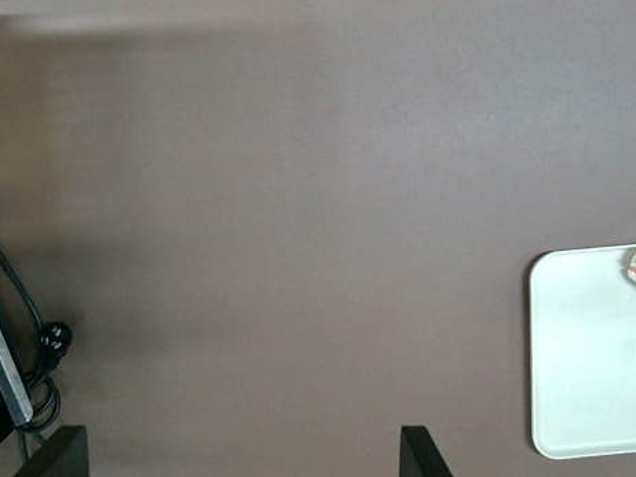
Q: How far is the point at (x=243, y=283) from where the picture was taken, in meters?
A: around 0.600 m
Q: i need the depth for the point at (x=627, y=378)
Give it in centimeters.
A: around 64.6 cm
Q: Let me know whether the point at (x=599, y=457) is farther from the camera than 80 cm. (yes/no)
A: no
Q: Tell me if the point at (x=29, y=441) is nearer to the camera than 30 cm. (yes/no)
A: no
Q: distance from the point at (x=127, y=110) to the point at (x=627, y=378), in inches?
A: around 25.7 in
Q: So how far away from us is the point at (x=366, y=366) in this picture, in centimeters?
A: around 62.6 cm
